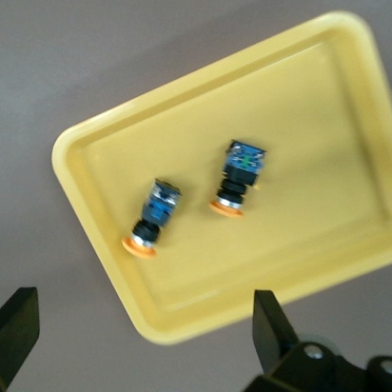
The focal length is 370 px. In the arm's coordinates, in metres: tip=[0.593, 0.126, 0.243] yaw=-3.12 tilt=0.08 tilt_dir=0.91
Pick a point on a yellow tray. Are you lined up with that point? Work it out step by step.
Yellow tray: at (325, 68)
Where the gripper would land: (172, 184)
Gap right in the picture ≈ 0.157 m
Gap up in the picture ≈ 0.117 m
Picture right, in the arm's axes = (cos(yaw), sin(yaw)) = (cos(-3.12), sin(-3.12)) = (-1.000, -0.022)
Picture up, in the arm's axes = (-sin(yaw), cos(yaw)) = (0.022, -1.000)
Move = gap right × picture right + gap up × picture up = 0.157 × (-1.000, -0.022) + 0.117 × (0.022, -1.000) = (-0.154, -0.120) m
New position = tip + move = (0.593, 0.126) + (-0.154, -0.120) = (0.439, 0.006) m
Length of the move = √((-0.154)² + (-0.120)²) = 0.195 m
Lined up (within 0.02 m)? 0.195 ≥ 0.02, so no
